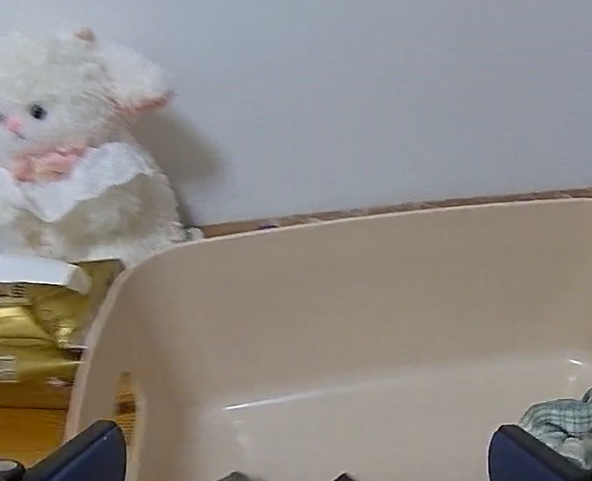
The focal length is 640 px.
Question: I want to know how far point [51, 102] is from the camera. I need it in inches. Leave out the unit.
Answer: 17.2

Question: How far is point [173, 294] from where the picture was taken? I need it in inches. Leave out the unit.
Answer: 13.7

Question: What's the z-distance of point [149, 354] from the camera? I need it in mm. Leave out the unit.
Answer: 334

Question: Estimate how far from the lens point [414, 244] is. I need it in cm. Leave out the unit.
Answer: 35.3

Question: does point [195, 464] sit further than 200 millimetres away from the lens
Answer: yes

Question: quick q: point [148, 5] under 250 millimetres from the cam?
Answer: no

